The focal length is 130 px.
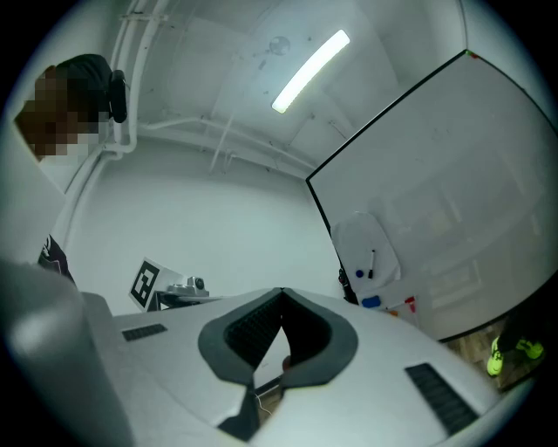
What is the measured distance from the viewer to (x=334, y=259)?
271.9cm

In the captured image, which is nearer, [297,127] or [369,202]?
[369,202]

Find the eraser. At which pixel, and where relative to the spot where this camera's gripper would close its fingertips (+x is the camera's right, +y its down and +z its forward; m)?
(372, 303), offset (0.359, 0.251, 0.290)

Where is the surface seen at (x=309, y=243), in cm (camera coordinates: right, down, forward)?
(55.4, 37.7, 249.8)

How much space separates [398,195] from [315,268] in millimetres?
2121

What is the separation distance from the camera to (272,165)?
94.66 inches

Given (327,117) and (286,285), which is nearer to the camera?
(286,285)

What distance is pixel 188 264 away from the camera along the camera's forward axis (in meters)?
1.243

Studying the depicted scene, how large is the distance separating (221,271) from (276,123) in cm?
248.3

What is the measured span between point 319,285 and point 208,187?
2.428 m

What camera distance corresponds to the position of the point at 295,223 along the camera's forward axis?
8.286 ft

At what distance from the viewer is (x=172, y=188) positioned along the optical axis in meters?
1.461

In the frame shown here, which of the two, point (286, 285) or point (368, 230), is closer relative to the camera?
point (368, 230)

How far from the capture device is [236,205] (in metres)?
1.954

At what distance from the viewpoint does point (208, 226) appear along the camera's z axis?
1.562 m

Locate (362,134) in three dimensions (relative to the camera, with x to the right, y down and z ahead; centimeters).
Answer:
(36.6, -39.8, 46.9)

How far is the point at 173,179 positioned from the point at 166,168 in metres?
0.267

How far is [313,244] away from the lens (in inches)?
100.30
